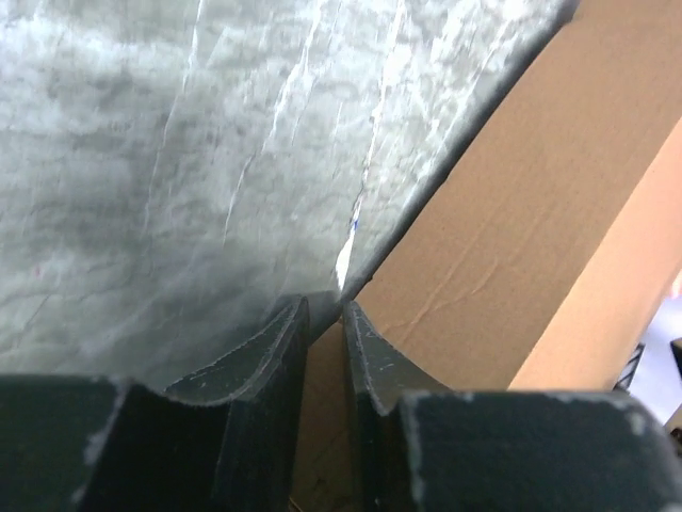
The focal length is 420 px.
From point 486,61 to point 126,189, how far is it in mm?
154

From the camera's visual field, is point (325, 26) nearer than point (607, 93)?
Yes

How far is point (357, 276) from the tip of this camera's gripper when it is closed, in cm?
2.5

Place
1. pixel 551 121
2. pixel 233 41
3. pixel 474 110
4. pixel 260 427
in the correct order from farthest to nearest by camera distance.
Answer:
pixel 474 110
pixel 551 121
pixel 233 41
pixel 260 427

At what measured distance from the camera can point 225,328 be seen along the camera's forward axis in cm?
13.4

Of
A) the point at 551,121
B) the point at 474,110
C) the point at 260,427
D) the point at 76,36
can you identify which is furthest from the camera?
the point at 474,110

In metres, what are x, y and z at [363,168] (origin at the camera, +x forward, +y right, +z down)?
(0.151, 0.009, -0.033)

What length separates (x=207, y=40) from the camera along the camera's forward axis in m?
0.104

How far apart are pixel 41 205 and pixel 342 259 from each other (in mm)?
96

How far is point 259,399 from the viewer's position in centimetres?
6.6

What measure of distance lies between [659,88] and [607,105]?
0.64 inches

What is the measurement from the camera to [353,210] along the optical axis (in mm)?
155

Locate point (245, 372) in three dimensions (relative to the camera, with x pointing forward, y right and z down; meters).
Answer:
(0.082, -0.018, 0.022)

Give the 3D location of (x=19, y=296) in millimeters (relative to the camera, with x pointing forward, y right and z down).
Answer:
(94, -73, 9)

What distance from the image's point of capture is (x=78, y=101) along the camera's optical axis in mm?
91

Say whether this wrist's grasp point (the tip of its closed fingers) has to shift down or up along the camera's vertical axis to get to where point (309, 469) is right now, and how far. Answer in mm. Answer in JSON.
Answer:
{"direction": "down", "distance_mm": 48}

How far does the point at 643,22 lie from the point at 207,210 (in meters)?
0.187

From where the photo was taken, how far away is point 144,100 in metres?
0.099

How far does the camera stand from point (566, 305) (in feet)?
0.433

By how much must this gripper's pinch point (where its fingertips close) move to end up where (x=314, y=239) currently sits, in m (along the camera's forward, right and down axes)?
(-0.002, -0.003, -0.024)

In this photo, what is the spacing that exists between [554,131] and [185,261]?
143mm

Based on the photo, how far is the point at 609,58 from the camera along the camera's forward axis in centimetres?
16.7

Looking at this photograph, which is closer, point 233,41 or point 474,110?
point 233,41

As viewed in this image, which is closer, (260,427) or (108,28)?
(260,427)

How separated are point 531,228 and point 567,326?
3.5 centimetres

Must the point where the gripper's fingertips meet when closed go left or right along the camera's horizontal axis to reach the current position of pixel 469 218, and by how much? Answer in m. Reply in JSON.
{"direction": "right", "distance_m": 0.055}

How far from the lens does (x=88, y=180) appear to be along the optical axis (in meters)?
0.097
